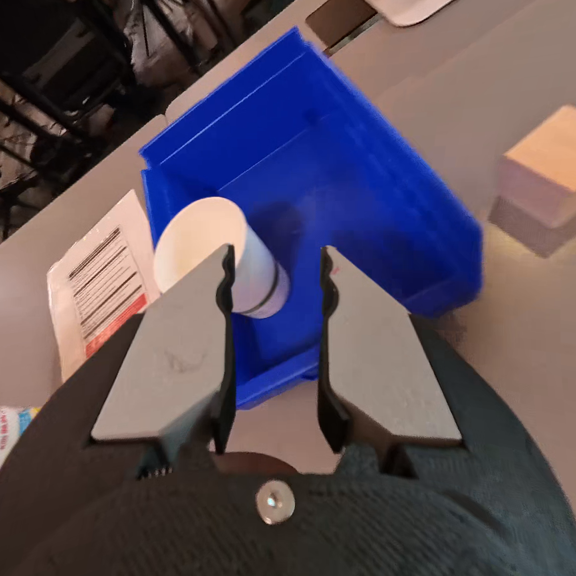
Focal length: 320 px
| point (148,90) compared to point (358,4), nearer | point (358,4) |
| distance camera to point (221,426) (mm) | 74 |
| depth at point (466,71) (mm) | 329 |
| 3D distance between point (466,71) and point (221,426) (mm) | 410 |
| point (244,397) depth value (mm) | 255 |
| measured depth of point (453,366) (mm) | 79 |
| point (410,453) camera range (mm) | 62 |
| 3D dist point (453,366) to point (244,397) (mm) | 203 |
